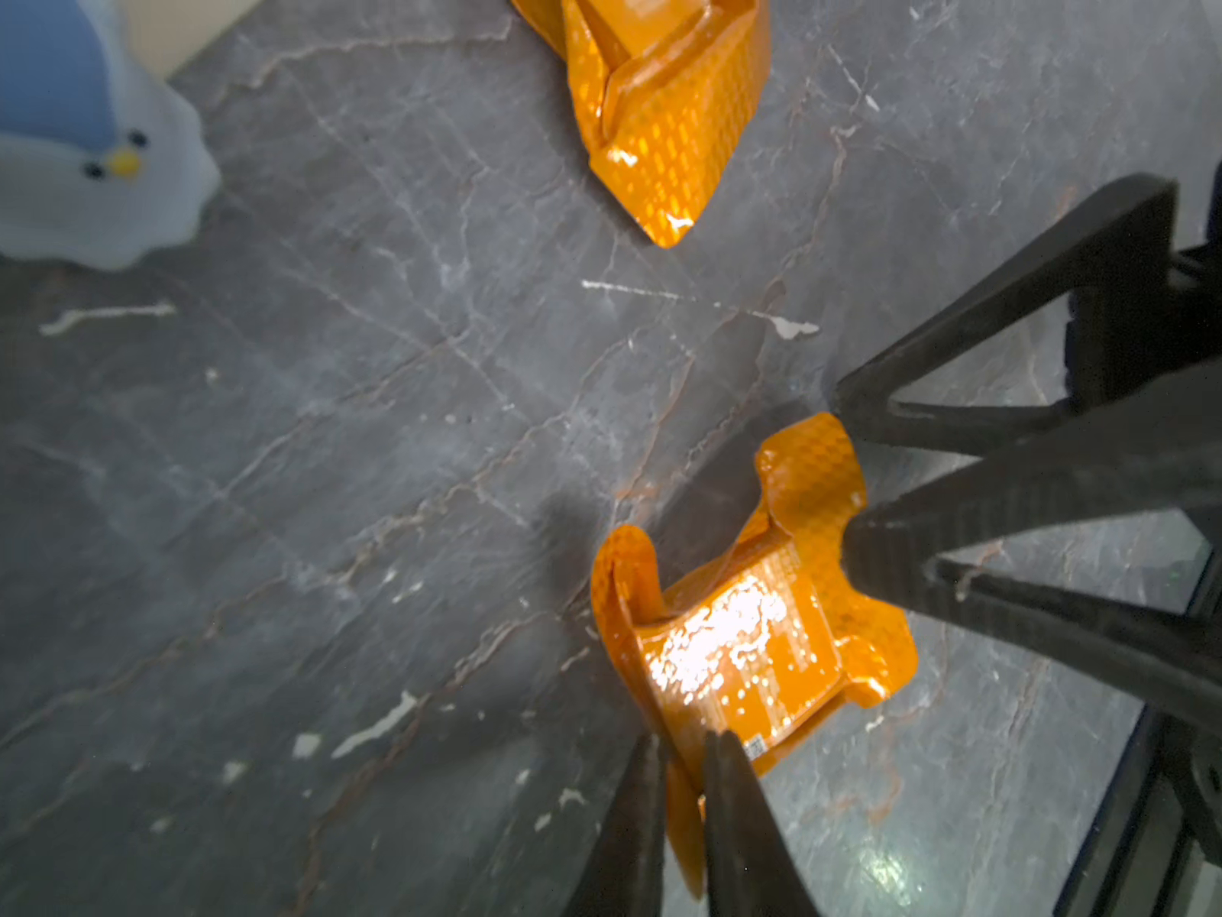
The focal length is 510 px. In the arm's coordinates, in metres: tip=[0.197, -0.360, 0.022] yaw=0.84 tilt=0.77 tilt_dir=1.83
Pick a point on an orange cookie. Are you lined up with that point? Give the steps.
Orange cookie: pixel (742, 642)
Spot straight below the gripper: (684, 753)
Offset right in the picture: about 0.012 m
Offset up in the picture: about 0.018 m
Picture right, in the arm's axes = (cos(yaw), sin(yaw)) = (cos(0.84), sin(0.84)) = (0.667, 0.745)
Picture up, in the arm's axes = (-sin(yaw), cos(yaw)) = (-0.745, 0.667)
Move = offset right * picture right + offset up * picture up = 0.012 * (0.667, 0.745) + 0.018 * (-0.745, 0.667) = (-0.005, 0.021) m
Goal = tip + move = (0.197, -0.360) + (-0.005, 0.021) = (0.192, -0.339) m
Length of the move = sqrt((-0.005)^2 + 0.021^2) = 0.022 m
Lined up (within 0.02 m)? 0.022 >= 0.02, so no
